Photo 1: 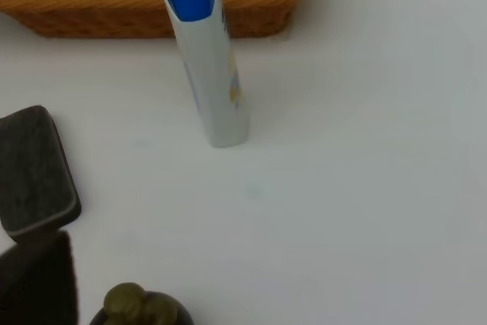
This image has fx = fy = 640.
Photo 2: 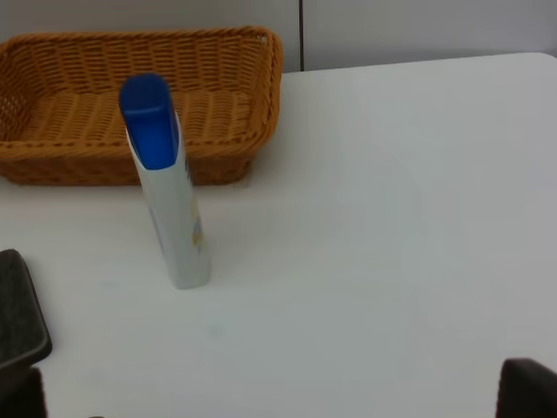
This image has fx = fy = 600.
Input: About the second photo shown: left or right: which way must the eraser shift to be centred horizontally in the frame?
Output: Right
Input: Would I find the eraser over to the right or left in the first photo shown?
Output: Left
